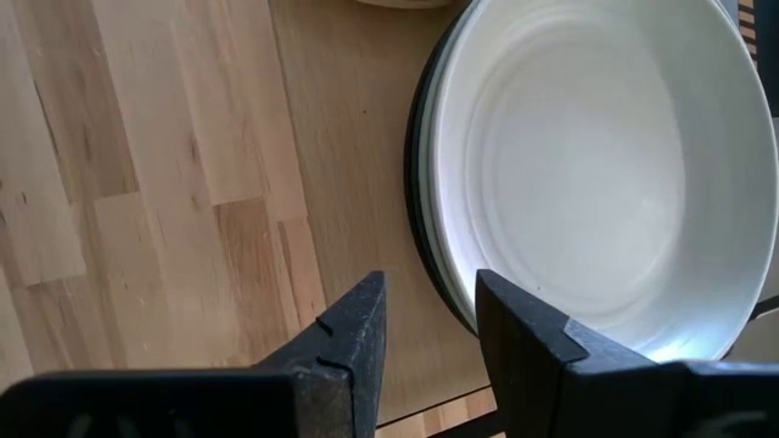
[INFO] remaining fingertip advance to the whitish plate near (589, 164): 9 centimeters.
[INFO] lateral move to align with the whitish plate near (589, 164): 8 centimeters right.
